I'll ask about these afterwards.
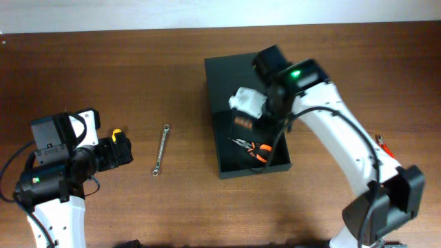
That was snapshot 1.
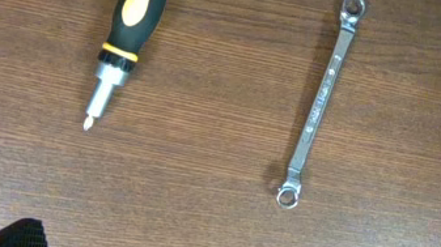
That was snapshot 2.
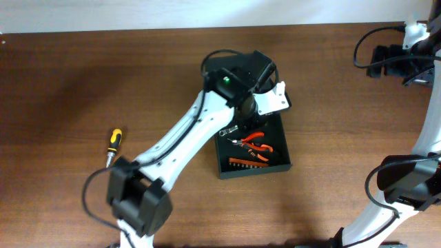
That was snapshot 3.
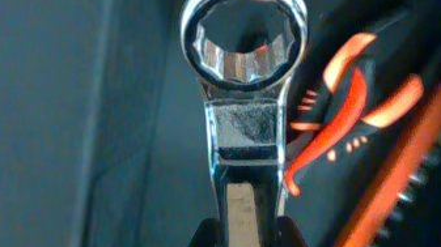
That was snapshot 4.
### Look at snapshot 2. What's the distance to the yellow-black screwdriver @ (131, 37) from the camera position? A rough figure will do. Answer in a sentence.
From the look of it, the yellow-black screwdriver @ (131, 37) is 277mm from the camera.

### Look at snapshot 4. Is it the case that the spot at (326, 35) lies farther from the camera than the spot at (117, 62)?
Yes.

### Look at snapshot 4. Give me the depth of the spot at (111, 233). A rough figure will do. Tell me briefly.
The spot at (111, 233) sits 226mm from the camera.

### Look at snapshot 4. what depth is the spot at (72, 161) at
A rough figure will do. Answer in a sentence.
The estimated depth of the spot at (72, 161) from the camera is 187mm.

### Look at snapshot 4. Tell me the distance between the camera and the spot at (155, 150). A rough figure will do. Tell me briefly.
The scene depth at the spot at (155, 150) is 266mm.

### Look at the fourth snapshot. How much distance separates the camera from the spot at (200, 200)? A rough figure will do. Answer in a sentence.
The distance between the lens and the spot at (200, 200) is 268mm.

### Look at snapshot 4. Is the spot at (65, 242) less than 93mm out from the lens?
No.

